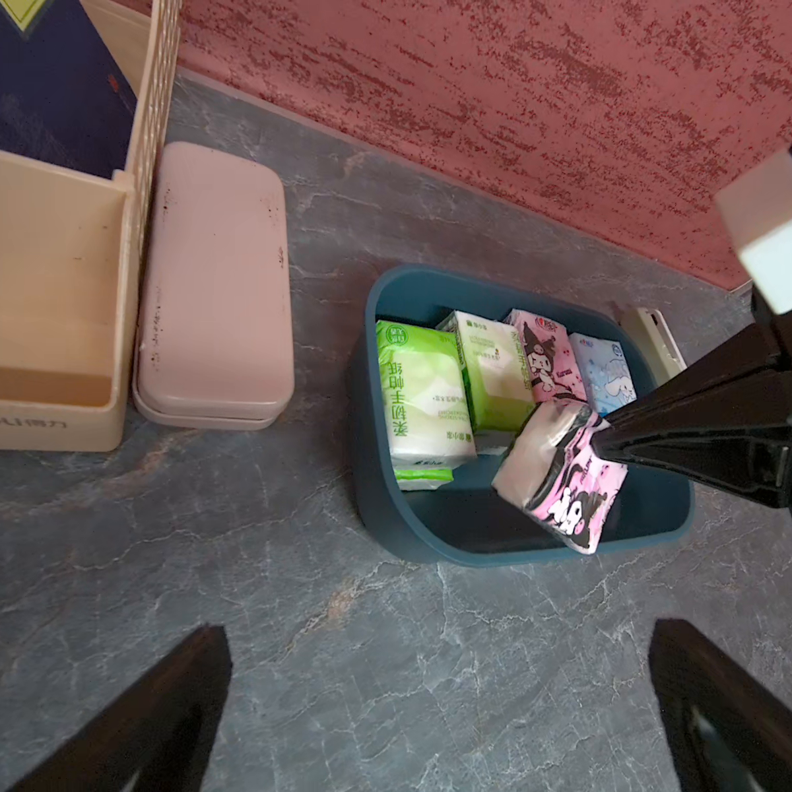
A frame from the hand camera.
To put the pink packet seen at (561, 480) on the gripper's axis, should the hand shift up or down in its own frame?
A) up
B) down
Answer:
B)
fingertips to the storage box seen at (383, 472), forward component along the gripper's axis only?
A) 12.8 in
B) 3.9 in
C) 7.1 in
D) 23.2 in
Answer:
B)
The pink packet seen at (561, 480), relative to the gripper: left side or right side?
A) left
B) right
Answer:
B)
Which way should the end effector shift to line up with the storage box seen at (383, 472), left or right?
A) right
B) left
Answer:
B)
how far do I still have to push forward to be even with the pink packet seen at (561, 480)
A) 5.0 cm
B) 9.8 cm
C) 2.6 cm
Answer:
B)
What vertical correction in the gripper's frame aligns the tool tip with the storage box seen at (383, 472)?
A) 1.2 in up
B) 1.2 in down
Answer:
B)
